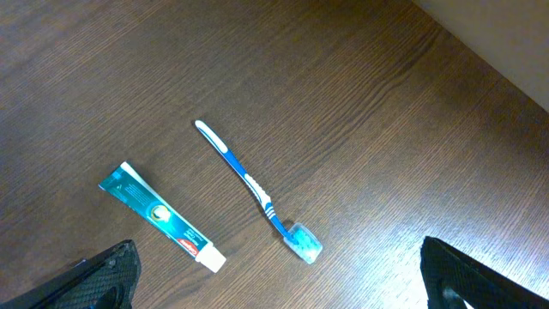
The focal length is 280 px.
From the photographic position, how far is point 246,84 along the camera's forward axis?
0.33m

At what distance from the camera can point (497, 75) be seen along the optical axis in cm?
35.0

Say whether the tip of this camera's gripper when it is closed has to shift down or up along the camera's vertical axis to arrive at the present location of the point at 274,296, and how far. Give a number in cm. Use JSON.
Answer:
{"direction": "down", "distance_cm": 10.4}

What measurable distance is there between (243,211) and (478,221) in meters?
0.26

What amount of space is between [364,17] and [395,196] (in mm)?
232

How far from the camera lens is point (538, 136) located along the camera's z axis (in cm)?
33.1

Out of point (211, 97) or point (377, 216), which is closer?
point (377, 216)

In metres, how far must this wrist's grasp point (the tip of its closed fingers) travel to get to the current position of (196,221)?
0.21

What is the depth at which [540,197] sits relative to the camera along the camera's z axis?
31.2 centimetres

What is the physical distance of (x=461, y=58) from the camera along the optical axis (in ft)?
1.16

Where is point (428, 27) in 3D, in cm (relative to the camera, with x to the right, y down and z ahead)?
(20.6, -16.7, 36.4)

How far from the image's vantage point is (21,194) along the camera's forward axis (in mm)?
279

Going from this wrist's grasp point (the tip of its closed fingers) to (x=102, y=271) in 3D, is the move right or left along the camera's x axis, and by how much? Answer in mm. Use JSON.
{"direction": "left", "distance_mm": 47}

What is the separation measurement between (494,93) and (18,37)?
579 mm

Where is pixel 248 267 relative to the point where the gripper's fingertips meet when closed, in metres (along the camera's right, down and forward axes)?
(-0.023, 0.078, 0.180)

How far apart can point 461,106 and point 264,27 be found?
26.1cm

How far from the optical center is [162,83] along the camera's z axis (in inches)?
12.60

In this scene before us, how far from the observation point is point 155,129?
305 millimetres

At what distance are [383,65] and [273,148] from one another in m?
0.18

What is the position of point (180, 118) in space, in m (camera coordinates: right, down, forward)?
(-0.102, -0.040, 0.310)

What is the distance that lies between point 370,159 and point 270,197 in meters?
0.12

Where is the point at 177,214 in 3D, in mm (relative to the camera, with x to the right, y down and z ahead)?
(-96, 62, 283)

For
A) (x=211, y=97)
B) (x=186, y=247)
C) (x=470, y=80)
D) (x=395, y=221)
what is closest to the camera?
(x=186, y=247)

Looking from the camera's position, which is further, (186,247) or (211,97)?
(211,97)

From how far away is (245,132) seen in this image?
1.018 ft

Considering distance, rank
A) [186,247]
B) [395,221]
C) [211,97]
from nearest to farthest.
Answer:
[186,247] → [395,221] → [211,97]

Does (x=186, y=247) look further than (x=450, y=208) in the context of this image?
No
